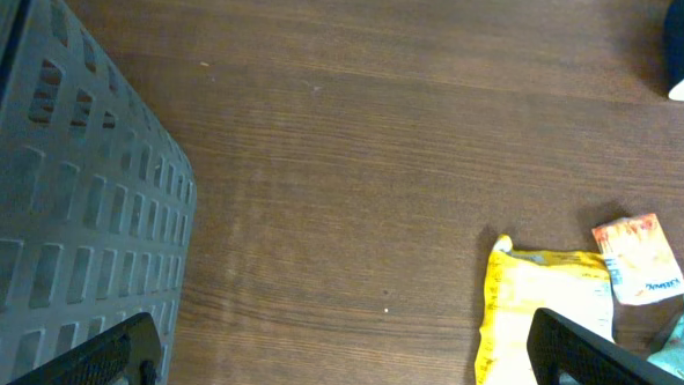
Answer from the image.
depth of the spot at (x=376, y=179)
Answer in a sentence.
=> From the lens, the spot at (x=376, y=179) is about 389 mm away.
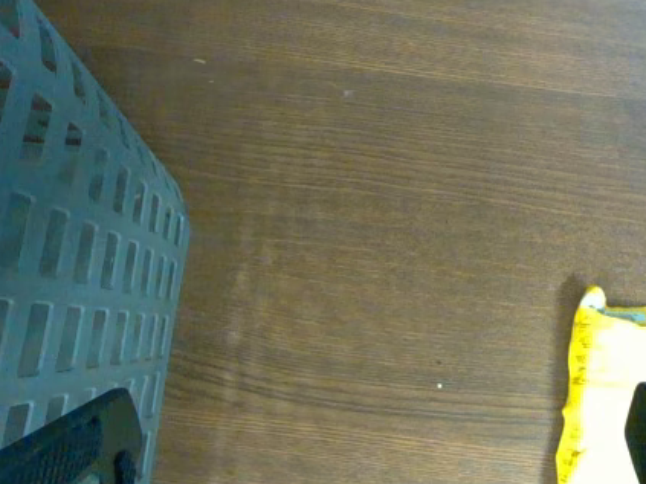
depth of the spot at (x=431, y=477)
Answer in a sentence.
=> From the lens, the spot at (x=431, y=477) is about 342 mm away.
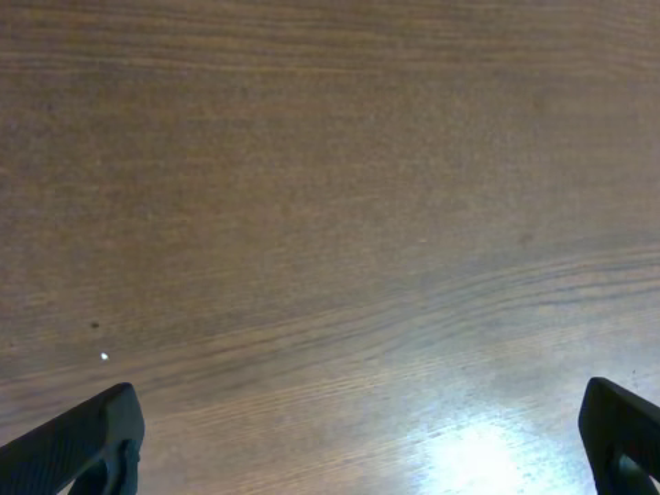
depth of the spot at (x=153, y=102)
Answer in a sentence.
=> From the lens, the spot at (x=153, y=102) is about 232 mm away.
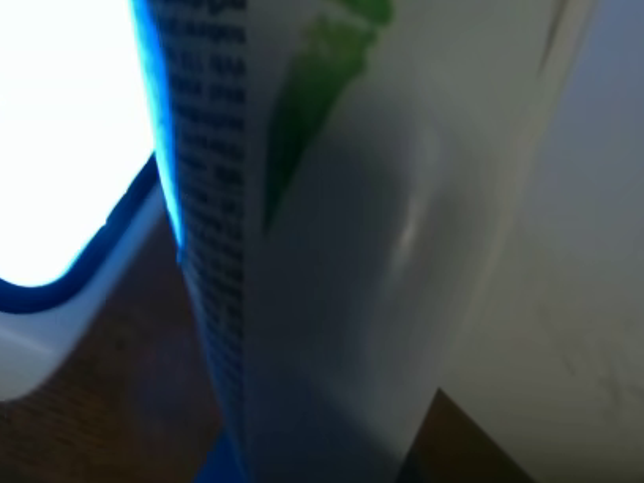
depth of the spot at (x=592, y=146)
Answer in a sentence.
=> From the lens, the spot at (x=592, y=146) is about 188 mm away.
